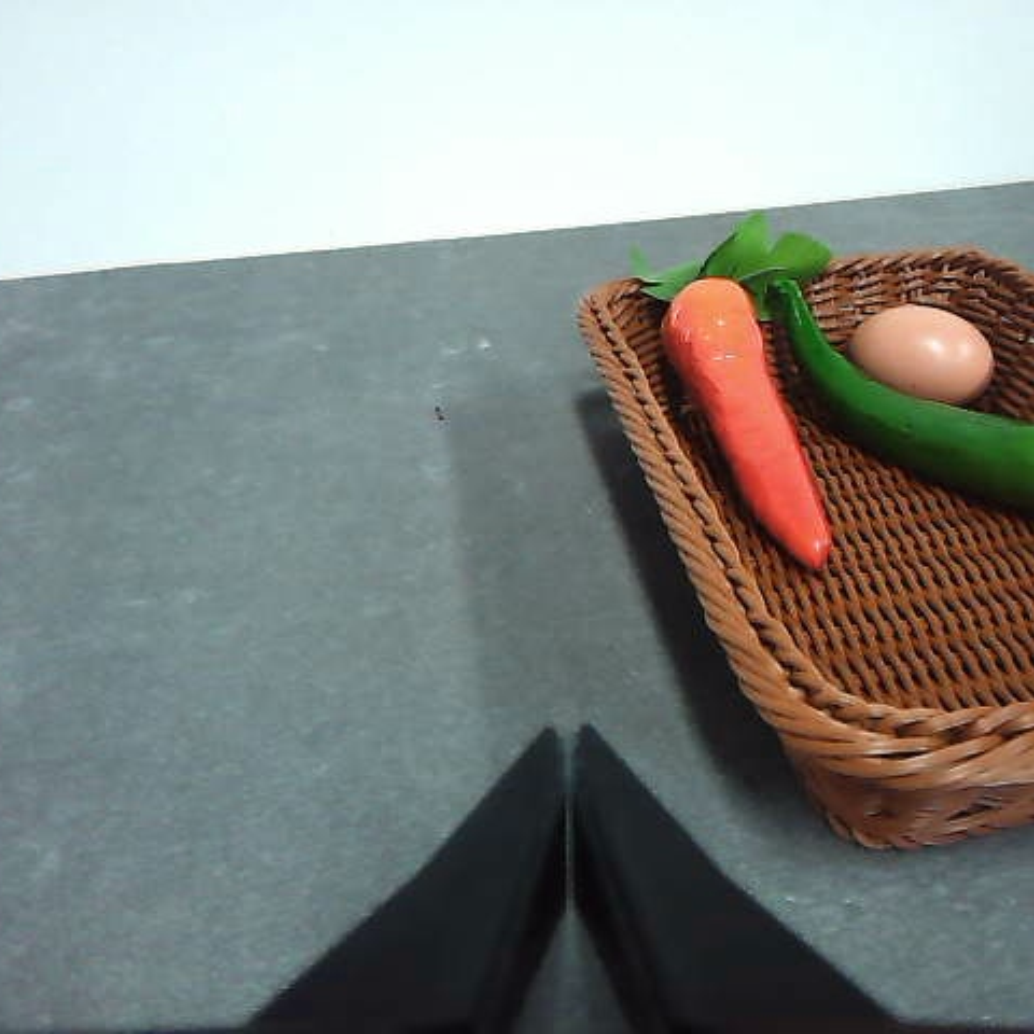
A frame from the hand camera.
Edge to edge, the red-orange carrot spans 1.1 inches.
Measured from the camera, the closer of the brown wicker basket and the small tan egg-like ball is the brown wicker basket.
The camera sees the red-orange carrot at a depth of 15.2 inches.
The straight-line distance between the brown wicker basket located at (987, 668) and the red-orange carrot located at (714, 339) is 6.4 inches.
